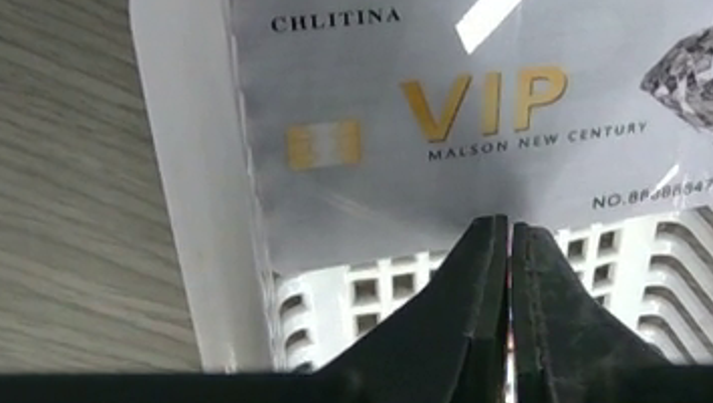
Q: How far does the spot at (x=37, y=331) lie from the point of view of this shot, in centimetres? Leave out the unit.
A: 17.0
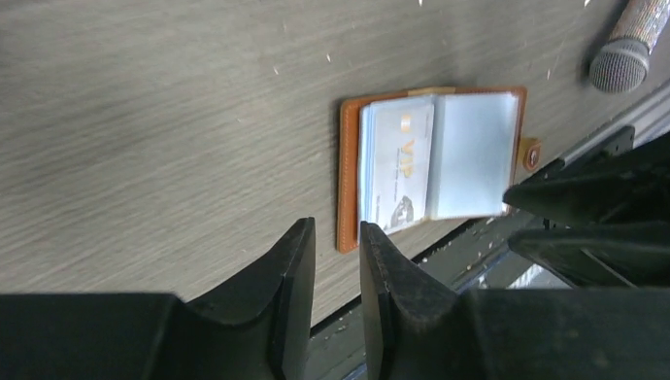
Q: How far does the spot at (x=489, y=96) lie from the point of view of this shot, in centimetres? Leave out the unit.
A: 29.7
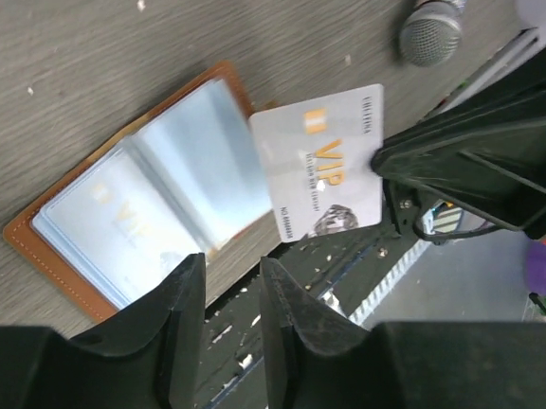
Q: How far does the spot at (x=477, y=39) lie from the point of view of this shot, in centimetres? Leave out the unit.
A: 50.5
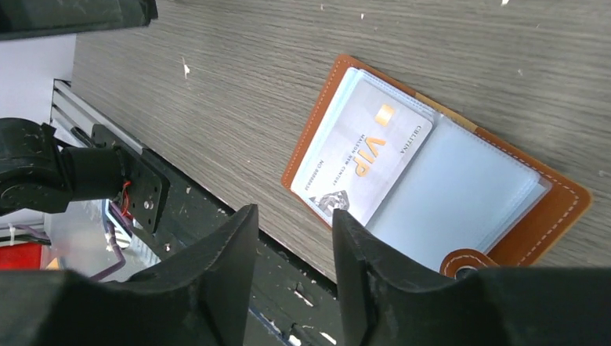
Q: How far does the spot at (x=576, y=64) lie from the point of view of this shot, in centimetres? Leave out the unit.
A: 15.2
